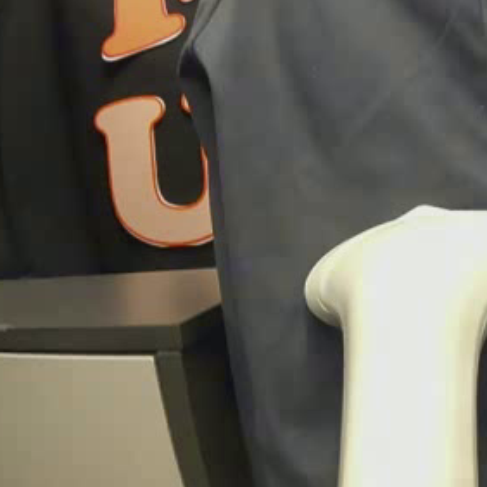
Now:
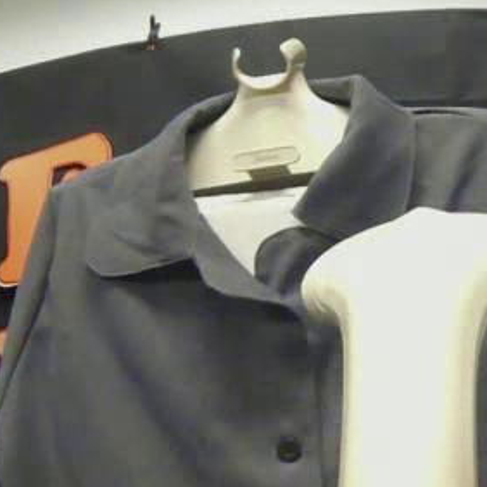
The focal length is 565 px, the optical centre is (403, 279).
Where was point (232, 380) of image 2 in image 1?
out of view
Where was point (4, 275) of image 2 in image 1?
[113, 49]
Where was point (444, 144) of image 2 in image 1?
out of view
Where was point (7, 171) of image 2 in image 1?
out of view
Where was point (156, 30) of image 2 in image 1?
out of view
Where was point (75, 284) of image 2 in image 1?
out of view
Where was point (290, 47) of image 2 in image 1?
out of view
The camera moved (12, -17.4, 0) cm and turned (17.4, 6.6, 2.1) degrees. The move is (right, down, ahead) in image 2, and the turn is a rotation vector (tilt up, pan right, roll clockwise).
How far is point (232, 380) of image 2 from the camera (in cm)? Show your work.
In image 1: out of view, so can't triangulate
Depth ≈ 32.0 cm
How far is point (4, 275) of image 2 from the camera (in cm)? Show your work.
In image 1: (113, 49)
Lens distortion: too large to triangulate
Depth ≈ 92.2 cm
